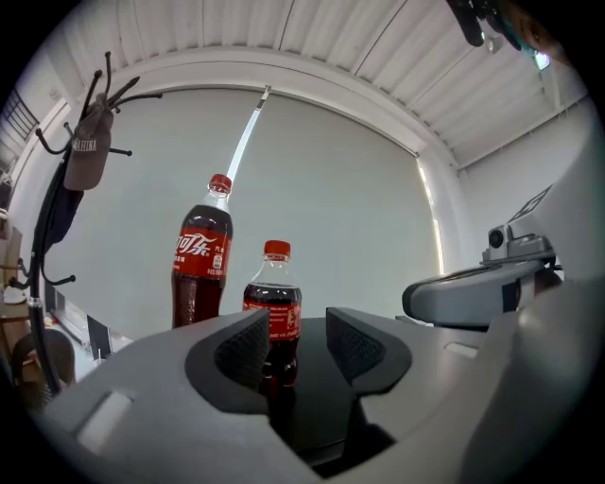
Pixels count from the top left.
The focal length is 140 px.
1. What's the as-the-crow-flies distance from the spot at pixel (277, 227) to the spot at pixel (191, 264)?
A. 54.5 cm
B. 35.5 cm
A.
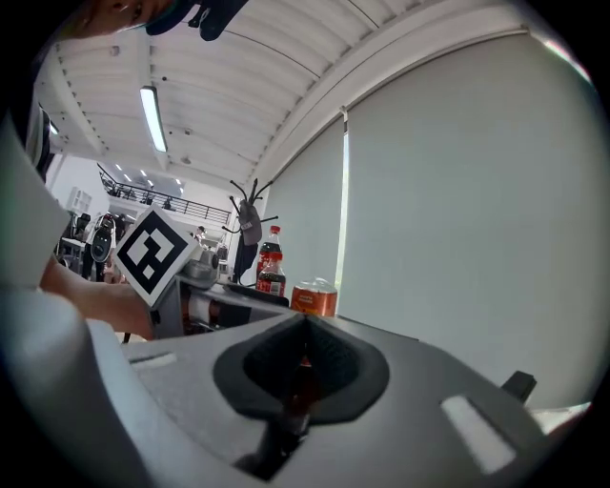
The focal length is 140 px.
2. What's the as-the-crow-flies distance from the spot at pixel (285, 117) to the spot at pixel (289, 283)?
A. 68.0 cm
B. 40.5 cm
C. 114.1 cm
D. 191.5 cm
D.
